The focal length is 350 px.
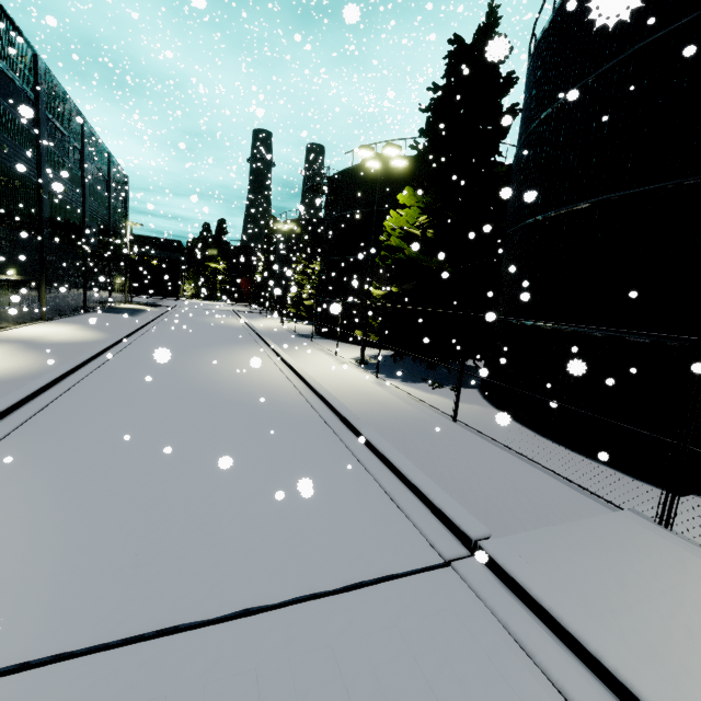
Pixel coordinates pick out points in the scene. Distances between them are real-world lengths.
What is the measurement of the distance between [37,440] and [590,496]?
34.5 feet

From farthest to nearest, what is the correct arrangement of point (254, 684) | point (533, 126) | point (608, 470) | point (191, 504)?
point (533, 126) > point (608, 470) > point (191, 504) > point (254, 684)

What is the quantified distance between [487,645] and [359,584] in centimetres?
151

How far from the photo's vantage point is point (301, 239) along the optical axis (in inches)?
1569

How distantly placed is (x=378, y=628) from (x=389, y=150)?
16.8 metres

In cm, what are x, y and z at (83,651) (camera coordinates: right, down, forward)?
(-249, 280, 327)

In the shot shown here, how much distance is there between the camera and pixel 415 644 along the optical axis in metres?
3.43

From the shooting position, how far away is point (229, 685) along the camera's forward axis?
2918mm

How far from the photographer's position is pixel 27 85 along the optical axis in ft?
63.0

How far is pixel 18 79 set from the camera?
18219 mm

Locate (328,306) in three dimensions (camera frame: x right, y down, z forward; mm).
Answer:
(-1729, -3415, 26984)

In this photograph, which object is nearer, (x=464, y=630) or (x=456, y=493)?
(x=464, y=630)

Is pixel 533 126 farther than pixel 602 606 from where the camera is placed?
Yes

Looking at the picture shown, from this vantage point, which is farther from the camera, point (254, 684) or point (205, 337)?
point (205, 337)

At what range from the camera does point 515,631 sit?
11.8 feet

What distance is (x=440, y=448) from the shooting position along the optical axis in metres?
8.15

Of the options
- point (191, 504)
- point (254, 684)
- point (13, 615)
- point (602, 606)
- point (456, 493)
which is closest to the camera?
point (254, 684)

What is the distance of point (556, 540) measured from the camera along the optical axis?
4.83 metres

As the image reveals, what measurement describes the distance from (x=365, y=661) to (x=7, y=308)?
23585 mm

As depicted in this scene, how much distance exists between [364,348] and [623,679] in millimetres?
15062

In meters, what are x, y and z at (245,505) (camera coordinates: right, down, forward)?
(-1.60, 2.38, 5.38)

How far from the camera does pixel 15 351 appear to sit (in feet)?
46.6

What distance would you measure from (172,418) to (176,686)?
6444mm
